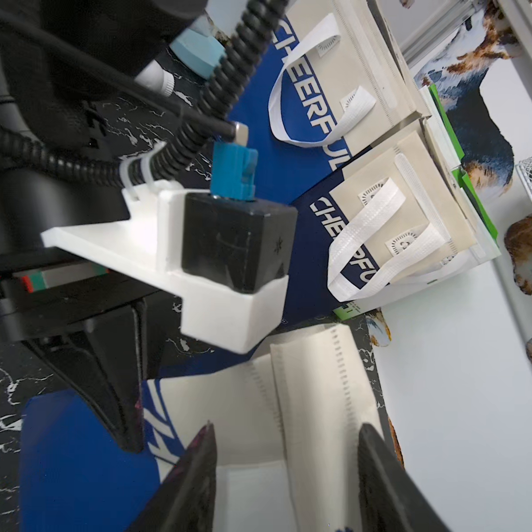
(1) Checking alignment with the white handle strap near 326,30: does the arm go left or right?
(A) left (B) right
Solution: B
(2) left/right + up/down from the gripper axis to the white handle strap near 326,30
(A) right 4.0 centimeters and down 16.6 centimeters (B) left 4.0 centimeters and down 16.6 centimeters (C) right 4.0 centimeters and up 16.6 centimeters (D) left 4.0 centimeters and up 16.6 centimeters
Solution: C
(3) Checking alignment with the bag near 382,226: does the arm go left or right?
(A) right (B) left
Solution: A
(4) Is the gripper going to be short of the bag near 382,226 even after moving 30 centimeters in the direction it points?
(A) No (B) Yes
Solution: A
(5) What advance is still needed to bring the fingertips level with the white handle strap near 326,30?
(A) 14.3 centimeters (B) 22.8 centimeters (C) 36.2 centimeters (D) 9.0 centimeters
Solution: C
